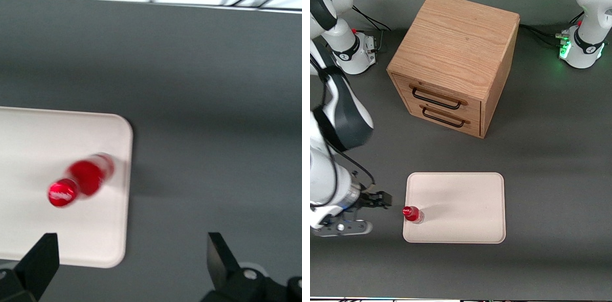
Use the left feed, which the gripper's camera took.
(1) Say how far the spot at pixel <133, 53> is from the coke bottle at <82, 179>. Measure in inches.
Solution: Close to 9.8 in.
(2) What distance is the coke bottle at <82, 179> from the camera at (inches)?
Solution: 11.4 in, roughly.
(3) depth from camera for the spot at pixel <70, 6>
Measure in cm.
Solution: Roughly 42.2 cm.
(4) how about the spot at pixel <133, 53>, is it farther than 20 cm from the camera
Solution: Yes
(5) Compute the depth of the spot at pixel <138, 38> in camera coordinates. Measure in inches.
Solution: It's about 16.8 in away.
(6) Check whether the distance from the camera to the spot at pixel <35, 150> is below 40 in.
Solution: Yes
